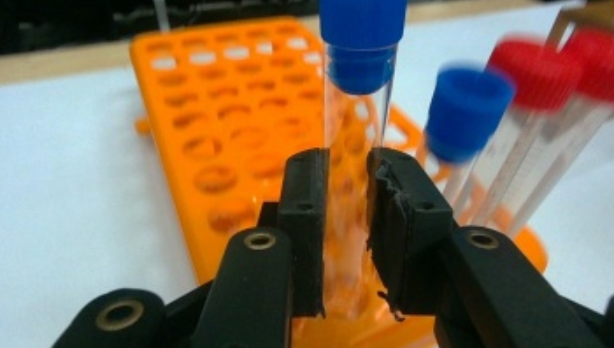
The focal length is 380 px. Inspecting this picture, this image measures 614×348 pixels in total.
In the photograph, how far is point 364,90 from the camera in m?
0.062

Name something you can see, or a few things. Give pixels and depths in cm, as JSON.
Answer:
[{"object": "blue-capped tube", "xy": [360, 55], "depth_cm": 5.8}]

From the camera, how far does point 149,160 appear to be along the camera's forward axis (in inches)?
9.36

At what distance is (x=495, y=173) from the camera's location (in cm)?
10.6

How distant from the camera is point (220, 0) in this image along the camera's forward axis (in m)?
2.036

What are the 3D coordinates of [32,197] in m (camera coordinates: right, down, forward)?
(-0.153, 0.013, 0.211)

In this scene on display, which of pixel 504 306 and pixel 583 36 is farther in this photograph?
pixel 583 36

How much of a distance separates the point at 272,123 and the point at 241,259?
0.132 metres

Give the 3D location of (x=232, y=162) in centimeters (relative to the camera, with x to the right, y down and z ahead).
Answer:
(-3.3, -0.5, 16.9)

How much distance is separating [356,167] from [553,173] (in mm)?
78

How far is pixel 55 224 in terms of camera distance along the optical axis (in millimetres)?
199

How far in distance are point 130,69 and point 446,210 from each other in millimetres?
317

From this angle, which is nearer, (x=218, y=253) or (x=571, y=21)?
(x=218, y=253)

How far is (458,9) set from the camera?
52.9cm

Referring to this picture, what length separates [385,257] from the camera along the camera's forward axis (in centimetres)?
8.5

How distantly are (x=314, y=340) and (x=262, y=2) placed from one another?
7.472 feet

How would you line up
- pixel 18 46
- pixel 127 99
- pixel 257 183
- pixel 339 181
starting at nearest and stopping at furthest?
pixel 339 181, pixel 257 183, pixel 127 99, pixel 18 46

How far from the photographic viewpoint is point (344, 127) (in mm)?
67
